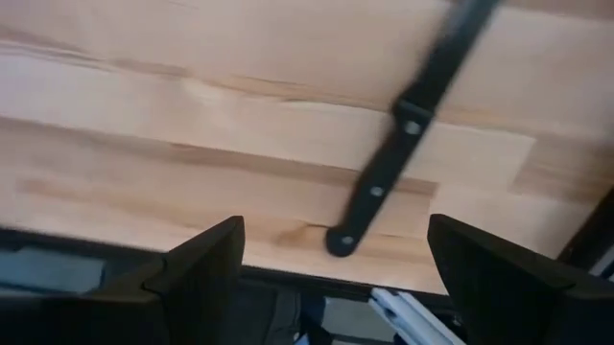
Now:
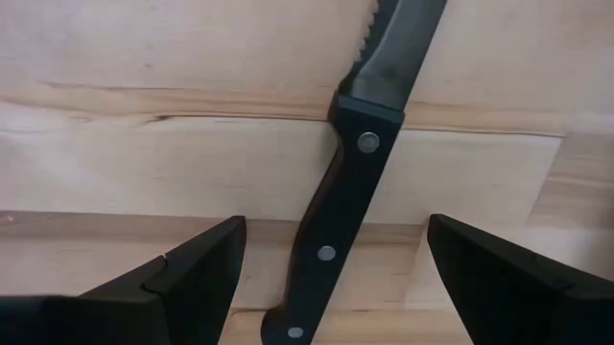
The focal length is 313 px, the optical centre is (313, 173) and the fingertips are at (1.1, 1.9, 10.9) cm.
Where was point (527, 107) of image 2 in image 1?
[515, 116]
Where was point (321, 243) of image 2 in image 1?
[373, 185]
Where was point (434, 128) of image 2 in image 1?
[454, 122]
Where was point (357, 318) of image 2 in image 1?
[387, 239]
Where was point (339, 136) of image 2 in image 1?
[395, 122]
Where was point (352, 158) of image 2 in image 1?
[400, 136]
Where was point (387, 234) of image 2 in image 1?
[416, 184]
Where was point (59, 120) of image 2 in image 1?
[231, 95]
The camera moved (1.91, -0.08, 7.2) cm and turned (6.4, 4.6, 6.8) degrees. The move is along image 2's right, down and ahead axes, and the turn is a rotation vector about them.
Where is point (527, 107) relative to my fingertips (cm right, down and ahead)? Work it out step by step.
In image 1: (515, 116)
Lens distortion: small
Without the rotation = (515, 116) rotated by (-6.4, -4.6, -6.8) degrees = (473, 133)
Shift in x = 473 - 527 = -54 px
Pixels from centre = 473 - 313 = 160 px
Depth = (focal length × move right - pixels from centre × move ahead) / shift = (313 × 1.91 - 160 × 7.2) / (-54) = (597.83 - 1152) / (-54) = -554.17 / (-54) = 10.3 cm
Right of the camera = (x - centre x) × depth / focal length = (527 - 313) × 10.3 / 313 = 7.0 cm
Down from the camera = (y - centre y) × depth / focal length = (107 - 173) × 10.3 / 313 = -2.2 cm
Offset = (right, down, depth) - fingertips = (7.0, -2.2, 10.3) - (1.1, 1.9, 10.9) = (5.9, -4.1, -0.6) cm
Between the fingers? no
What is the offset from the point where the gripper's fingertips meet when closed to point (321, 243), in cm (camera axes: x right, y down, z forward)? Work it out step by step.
In image 1: (373, 185)
Lens distortion: small
Without the rotation = (373, 185) rotated by (-6.4, -4.6, -6.8) degrees = (351, 214)
Shift in x = 351 - 321 = 30 px
Pixels from centre = 351 - 313 = 38 px
Depth = (focal length × move right - pixels from centre × move ahead) / shift = (313 × 1.91 - 38 × 7.2) / 30 = (597.83 - 273.6) / 30 = 324.23 / 30 = 10.8 cm
Right of the camera = (x - centre x) × depth / focal length = (321 - 313) × 10.8 / 313 = 0.3 cm
Down from the camera = (y - centre y) × depth / focal length = (243 - 173) × 10.8 / 313 = 2.4 cm
Offset = (right, down, depth) - fingertips = (0.3, 2.4, 10.8) - (1.1, 1.9, 10.9) = (-0.8, 0.5, -0.1) cm
Between the fingers? yes
